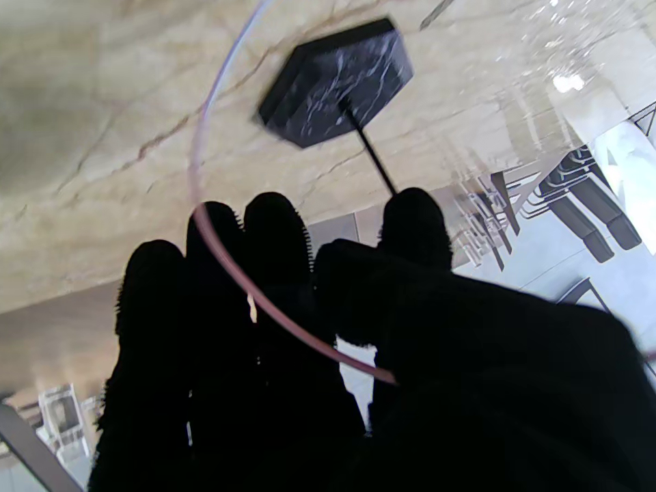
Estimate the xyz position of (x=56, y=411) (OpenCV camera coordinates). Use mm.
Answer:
(-263, 160, 344)

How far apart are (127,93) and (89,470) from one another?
0.356 meters

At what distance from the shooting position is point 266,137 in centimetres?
24.6

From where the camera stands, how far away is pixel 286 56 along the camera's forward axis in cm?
18.6

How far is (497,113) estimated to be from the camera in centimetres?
40.2

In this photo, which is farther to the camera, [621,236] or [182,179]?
[621,236]

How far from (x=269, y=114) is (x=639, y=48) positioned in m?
0.432

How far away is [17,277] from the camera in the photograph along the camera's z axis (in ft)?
0.880

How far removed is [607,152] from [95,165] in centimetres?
432.4

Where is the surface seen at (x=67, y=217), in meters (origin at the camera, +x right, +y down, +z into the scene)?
(-0.166, -0.018, 0.227)

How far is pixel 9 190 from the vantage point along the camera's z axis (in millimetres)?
183

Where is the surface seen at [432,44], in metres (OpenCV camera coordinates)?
(0.064, -0.124, 0.233)

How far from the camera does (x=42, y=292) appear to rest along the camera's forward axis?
0.310 meters

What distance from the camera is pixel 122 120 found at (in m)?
0.174

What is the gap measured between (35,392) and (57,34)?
36.0 centimetres

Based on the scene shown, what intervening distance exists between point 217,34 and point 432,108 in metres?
0.214

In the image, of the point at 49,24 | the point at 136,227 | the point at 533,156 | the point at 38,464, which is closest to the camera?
the point at 49,24

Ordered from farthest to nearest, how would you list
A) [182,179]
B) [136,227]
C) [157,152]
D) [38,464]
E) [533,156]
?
[533,156], [38,464], [136,227], [182,179], [157,152]

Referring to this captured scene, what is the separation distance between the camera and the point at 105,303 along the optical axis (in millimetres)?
388

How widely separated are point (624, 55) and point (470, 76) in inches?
9.27

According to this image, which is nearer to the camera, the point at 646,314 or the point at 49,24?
the point at 49,24

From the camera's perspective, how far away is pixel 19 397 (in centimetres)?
33.6

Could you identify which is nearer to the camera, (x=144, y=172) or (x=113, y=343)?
(x=144, y=172)
